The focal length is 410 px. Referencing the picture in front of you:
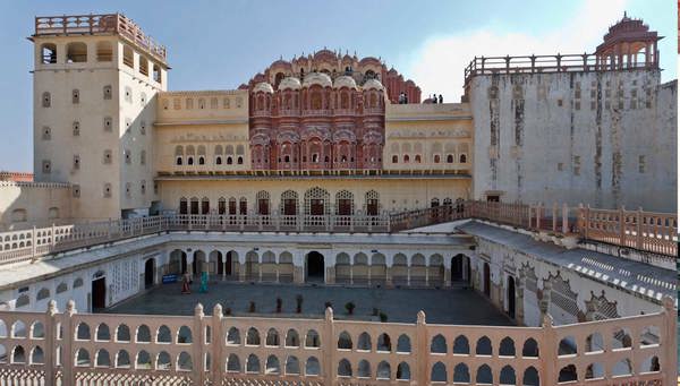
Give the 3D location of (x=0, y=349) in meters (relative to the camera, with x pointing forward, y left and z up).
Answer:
(11.01, 9.12, -4.20)

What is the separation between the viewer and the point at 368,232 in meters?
20.5

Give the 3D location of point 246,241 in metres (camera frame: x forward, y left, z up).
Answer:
(20.81, 4.75, -2.48)

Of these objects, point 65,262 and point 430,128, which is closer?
point 65,262

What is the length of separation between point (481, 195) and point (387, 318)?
10807mm

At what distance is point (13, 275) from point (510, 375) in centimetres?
1383

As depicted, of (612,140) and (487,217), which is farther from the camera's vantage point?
(612,140)

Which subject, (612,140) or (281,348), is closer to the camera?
(281,348)

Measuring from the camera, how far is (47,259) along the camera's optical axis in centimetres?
1355

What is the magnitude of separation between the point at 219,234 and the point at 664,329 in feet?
61.3

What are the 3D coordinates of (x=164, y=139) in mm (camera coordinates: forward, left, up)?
(24703, 10557, 3211)

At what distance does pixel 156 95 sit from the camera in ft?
81.3

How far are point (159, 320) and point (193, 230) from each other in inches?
618

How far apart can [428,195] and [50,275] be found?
18.0 metres

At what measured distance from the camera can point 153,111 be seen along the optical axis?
80.2 feet

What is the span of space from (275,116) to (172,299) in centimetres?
1182

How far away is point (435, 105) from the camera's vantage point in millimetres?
23391

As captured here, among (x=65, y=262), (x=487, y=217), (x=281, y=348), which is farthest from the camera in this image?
(x=487, y=217)

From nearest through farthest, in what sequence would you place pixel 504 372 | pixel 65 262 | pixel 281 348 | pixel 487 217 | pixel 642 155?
pixel 281 348, pixel 504 372, pixel 65 262, pixel 487 217, pixel 642 155

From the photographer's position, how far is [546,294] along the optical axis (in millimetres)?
12008

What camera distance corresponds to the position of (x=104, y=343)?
6477 mm

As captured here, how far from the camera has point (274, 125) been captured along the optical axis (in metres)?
24.4

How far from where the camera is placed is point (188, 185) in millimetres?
24797
